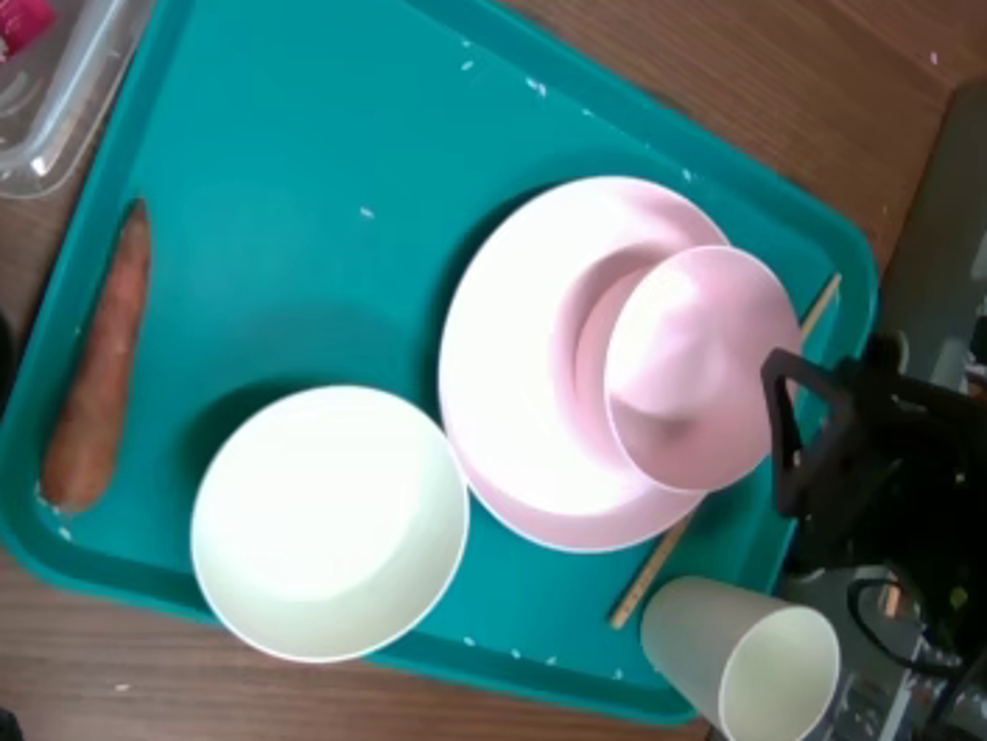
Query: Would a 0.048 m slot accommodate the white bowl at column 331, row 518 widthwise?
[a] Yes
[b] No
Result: [b]
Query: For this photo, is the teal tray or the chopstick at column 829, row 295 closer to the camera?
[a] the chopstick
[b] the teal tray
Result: [b]
